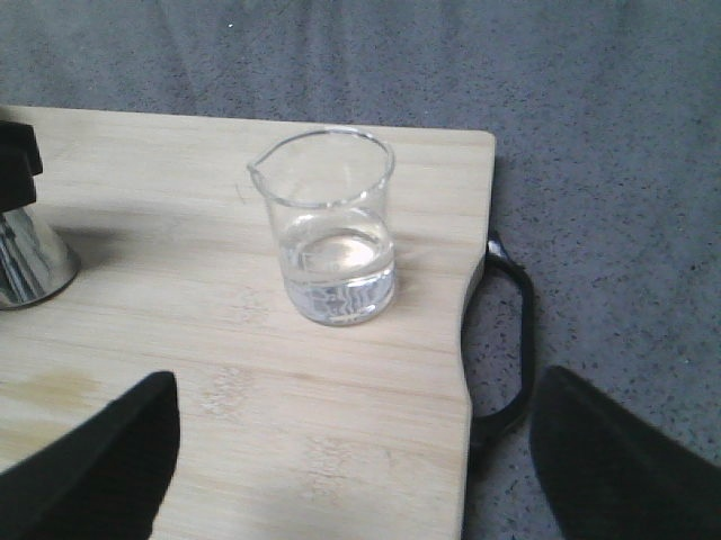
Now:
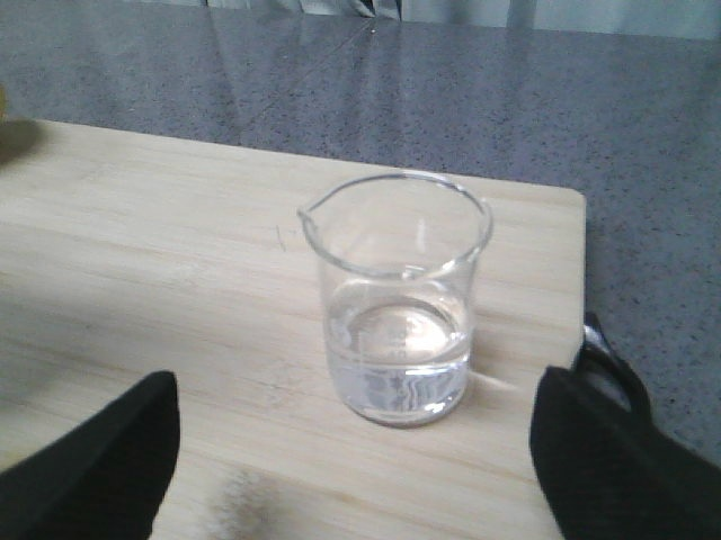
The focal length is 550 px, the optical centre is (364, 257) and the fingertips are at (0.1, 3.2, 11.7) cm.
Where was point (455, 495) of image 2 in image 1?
[385, 366]
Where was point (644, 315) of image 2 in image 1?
[541, 229]
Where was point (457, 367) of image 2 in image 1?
[384, 277]
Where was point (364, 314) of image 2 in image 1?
[310, 245]
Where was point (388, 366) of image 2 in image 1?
[331, 282]
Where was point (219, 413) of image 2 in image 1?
[203, 330]
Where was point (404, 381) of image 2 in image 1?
[344, 292]
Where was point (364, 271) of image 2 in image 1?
[302, 205]
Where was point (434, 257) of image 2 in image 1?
[354, 191]
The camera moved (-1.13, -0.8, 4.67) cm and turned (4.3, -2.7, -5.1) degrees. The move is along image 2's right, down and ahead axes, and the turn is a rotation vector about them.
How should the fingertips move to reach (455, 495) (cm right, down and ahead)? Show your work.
In image 1: (385, 366)
Lens distortion: small
Without the rotation = (385, 366) rotated by (-4.3, 2.7, 5.1) degrees = (400, 413)
Shift in y = 413 - 495 = -82 px
Pixels from centre = 413 - 257 = 156 px
Depth = (focal length · move down - pixels from centre · move ahead) / shift = (550 · (-0.8) - 156 · 4.67) / (-82) = (-440 - 728.52) / (-82) = -1168.52 / (-82) = 14.3 cm
Right of the camera = (x - centre x) · depth / focal length = (455 - 364) · 14.3 / 550 = 2.4 cm
Down from the camera = (y - centre y) · depth / focal length = (495 - 257) · 14.3 / 550 = 6.2 cm
Offset = (right, down, depth) - fingertips = (2.4, 6.2, 14.3) - (0.1, 3.2, 11.7) = (2.3, 3.0, 2.6) cm
Would closing now pinch that exact spot? no
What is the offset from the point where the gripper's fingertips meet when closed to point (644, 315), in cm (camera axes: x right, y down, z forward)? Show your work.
In image 1: (541, 229)
Lens distortion: small
Without the rotation = (541, 229) rotated by (-4.3, 2.7, 5.1) degrees = (570, 287)
Shift in x = 570 - 644 = -74 px
Pixels from centre = 570 - 364 = 206 px
Depth = (focal length · move right - pixels from centre · move ahead) / shift = (550 · (-1.13) - 206 · 4.67) / (-74) = (-621.5 - 962.02) / (-74) = -1583.52 / (-74) = 21.4 cm
Right of the camera = (x - centre x) · depth / focal length = (644 - 364) · 21.4 / 550 = 10.9 cm
Down from the camera = (y - centre y) · depth / focal length = (315 - 257) · 21.4 / 550 = 2.3 cm
Offset = (right, down, depth) - fingertips = (10.9, 2.3, 21.4) - (0.1, 3.2, 11.7) = (10.8, -0.9, 9.7) cm
Would closing now pinch that exact spot? no
